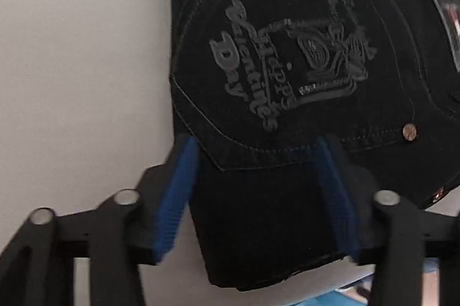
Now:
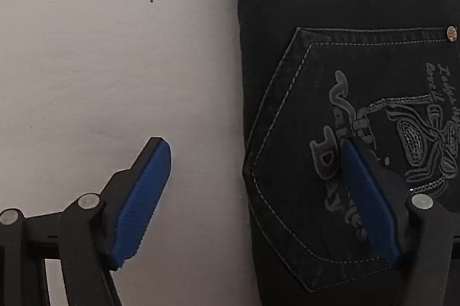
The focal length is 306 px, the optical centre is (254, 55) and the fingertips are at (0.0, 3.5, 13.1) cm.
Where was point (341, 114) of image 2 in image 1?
[240, 28]
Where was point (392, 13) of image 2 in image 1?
out of view
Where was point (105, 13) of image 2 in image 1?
out of view
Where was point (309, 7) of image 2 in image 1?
out of view
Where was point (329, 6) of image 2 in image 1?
out of view
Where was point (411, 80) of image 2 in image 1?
[313, 10]
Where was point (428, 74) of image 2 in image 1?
[330, 5]
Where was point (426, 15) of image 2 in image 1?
out of view
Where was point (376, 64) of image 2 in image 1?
out of view
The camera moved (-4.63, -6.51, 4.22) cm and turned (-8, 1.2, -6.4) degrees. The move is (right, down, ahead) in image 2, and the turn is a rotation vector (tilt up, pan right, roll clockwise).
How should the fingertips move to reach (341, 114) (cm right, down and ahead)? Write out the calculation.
In image 1: (240, 28)
Lens distortion: small
Corrected for the turn = (240, 28) rotated by (8, -1.2, 6.4) degrees = (239, -18)
Shift in y = -18 - 114 = -132 px
Pixels from centre = -18 - 55 = -73 px
Depth = (focal length × move down - pixels from centre × move ahead) / shift = (306 × (-6.51) - (-73) × 4.22) / (-132) = (-1992.06 - (-308.06)) / (-132) = -1684 / (-132) = 12.8 cm
Right of the camera = (x - centre x) × depth / focal length = (341 - 254) × 12.8 / 306 = 3.6 cm
Down from the camera = (y - centre y) × depth / focal length = (114 - 55) × 12.8 / 306 = 2.5 cm
From the fingertips = (right, down, depth) - fingertips = (3.6, 2.5, 12.8) - (0.0, 3.5, 13.1) = (3.6, -1.0, -0.3) cm
Would closing now pinch that exact spot? maybe
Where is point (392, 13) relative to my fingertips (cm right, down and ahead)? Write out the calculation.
In image 1: out of view, so can't triangulate
Depth by eye ≈ 14.9 cm
Right of the camera ≈ 7.2 cm
Down from the camera ≈ -2.2 cm
From the fingertips = (right, down, depth) - fingertips = (7.2, -2.2, 14.9) - (0.0, 3.5, 13.1) = (7.2, -5.7, 1.8) cm
Would closing now pinch that exact spot? no
